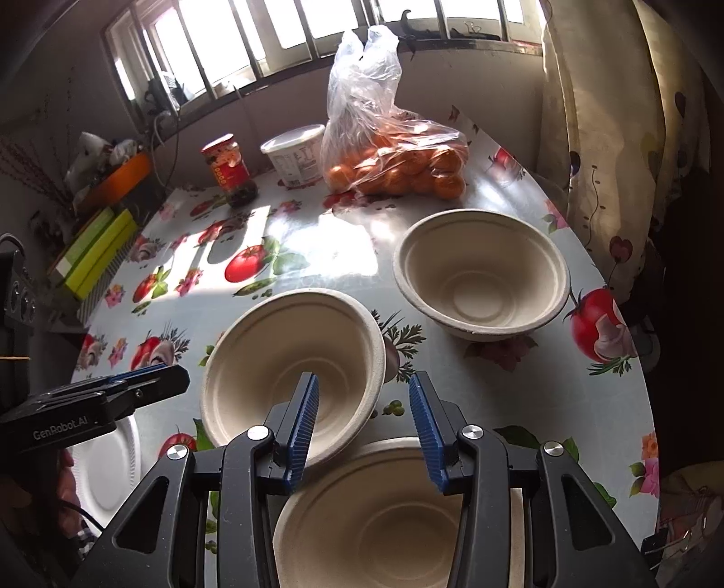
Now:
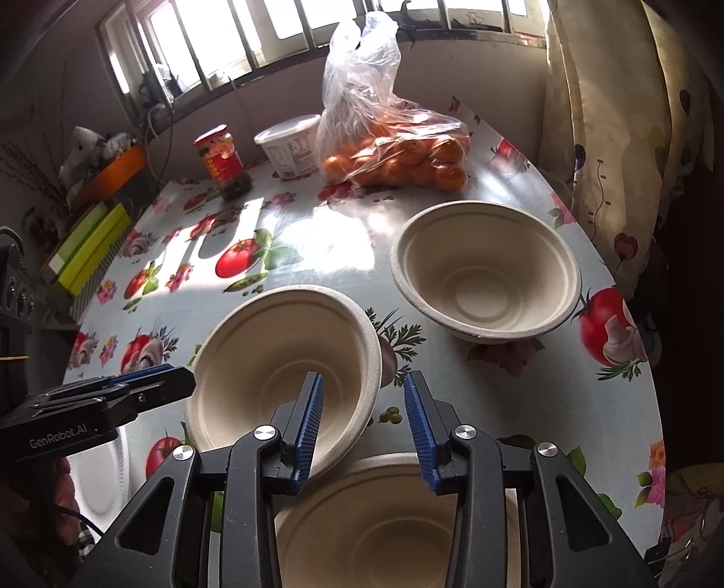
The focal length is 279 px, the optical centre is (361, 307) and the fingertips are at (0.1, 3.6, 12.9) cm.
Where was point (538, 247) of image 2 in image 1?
[530, 251]
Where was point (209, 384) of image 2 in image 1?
[223, 382]
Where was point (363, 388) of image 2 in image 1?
[368, 383]
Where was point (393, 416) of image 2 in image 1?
[396, 409]
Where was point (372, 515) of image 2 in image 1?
[377, 499]
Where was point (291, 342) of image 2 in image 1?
[300, 342]
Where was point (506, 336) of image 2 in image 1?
[497, 332]
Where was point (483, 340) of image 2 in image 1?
[479, 337]
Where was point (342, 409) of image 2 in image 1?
[348, 403]
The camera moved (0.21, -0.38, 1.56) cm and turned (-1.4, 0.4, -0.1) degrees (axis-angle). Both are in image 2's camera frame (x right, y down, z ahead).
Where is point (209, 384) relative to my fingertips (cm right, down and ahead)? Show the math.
Match in image 1: (223, 382)
Lens distortion: too large to triangulate
Estimated depth ≈ 16.8 cm
Right of the camera ≈ -10.6 cm
Down from the camera ≈ 5.4 cm
From the fingertips = (right, down, depth) - fingertips = (-10.6, 5.4, 16.8) - (0.1, 3.6, 12.9) = (-10.7, 1.8, 3.9) cm
Between the fingers? no
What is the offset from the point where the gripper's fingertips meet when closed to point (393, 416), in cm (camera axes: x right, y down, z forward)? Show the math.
Match in image 1: (396, 409)
Lens distortion: small
Corrected for the turn = (396, 409) rotated by (1.4, -0.4, 0.1) degrees = (394, 401)
Parallax in y = 401 - 416 = -15 px
Pixels from centre = 401 - 307 = 94 px
Depth = (focal length × move down - pixels from centre × move ahead) / parallax = (279 × (-0.38) - 94 × 1.56) / (-15) = (-106.02 - 146.64) / (-15) = -252.66 / (-15) = 16.8 cm
Right of the camera ≈ 2.1 cm
Down from the camera ≈ 7.1 cm
From the fingertips = (right, down, depth) - fingertips = (2.1, 7.1, 16.8) - (0.1, 3.6, 12.9) = (2.0, 3.5, 3.9) cm
Between the fingers? no
